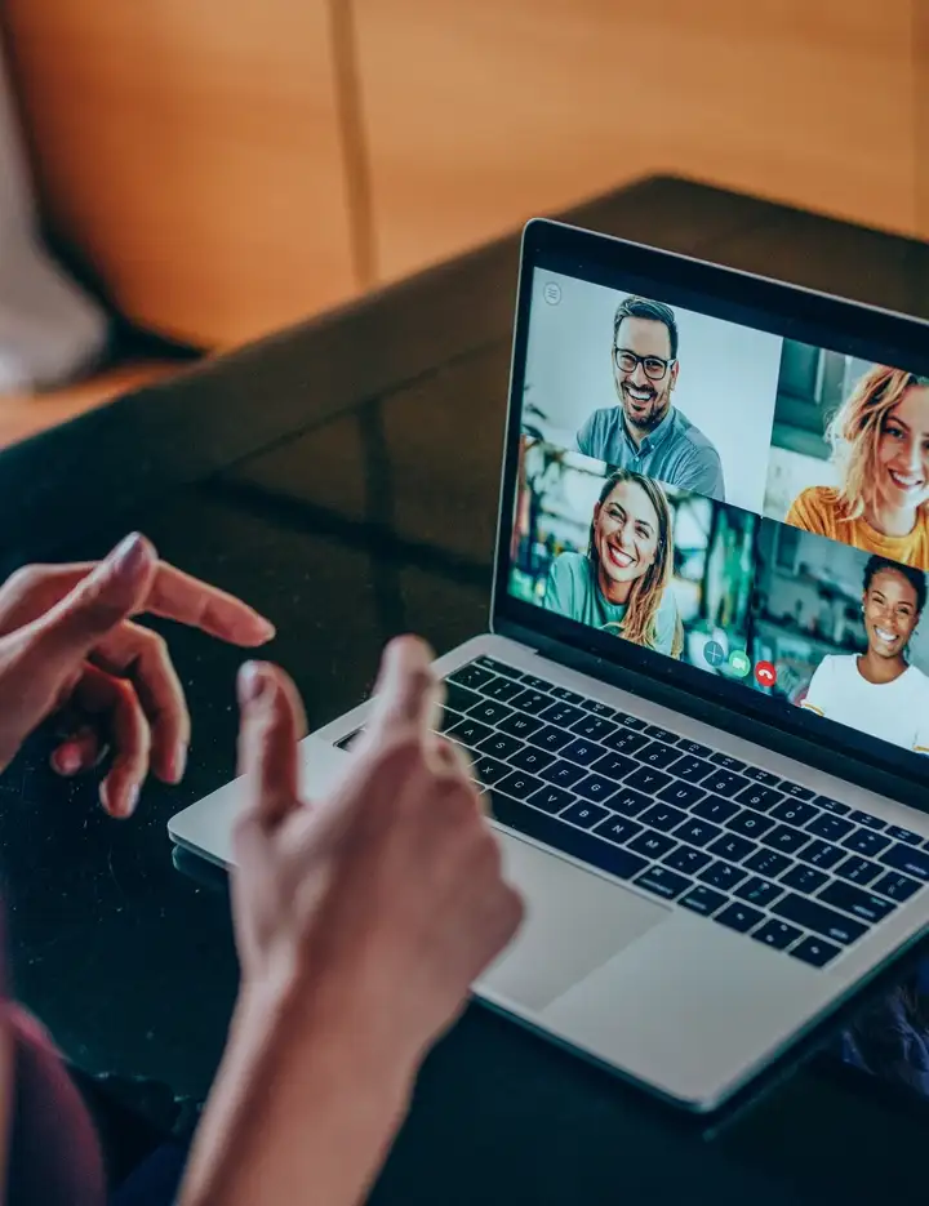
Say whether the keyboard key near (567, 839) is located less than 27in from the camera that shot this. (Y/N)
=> N
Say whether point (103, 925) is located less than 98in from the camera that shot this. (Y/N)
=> Y
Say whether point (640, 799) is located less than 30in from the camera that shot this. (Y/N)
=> N
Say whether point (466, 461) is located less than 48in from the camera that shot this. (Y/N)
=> N
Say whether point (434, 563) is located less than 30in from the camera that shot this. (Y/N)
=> N
